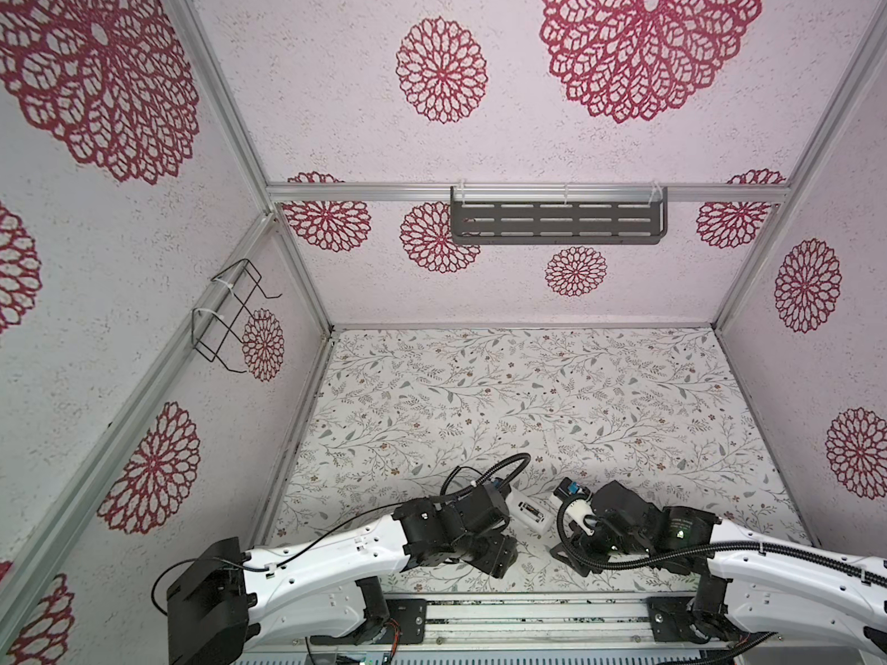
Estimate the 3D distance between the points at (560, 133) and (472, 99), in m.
0.190
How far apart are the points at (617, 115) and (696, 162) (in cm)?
21.6
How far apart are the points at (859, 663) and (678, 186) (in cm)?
97.6
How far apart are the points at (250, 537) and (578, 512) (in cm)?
71.5
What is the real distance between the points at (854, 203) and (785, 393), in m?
0.431
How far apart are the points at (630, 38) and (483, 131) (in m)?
0.309
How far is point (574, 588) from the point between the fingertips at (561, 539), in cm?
10.9
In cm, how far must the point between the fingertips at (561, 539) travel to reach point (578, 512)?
11.3
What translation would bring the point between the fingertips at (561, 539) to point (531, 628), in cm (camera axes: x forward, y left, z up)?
-2.2, 5.7, -15.2
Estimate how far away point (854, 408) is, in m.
0.810
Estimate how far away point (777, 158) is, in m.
0.914
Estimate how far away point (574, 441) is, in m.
1.000
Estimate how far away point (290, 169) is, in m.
0.916
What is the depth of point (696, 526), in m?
0.564
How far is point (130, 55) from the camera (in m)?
0.621
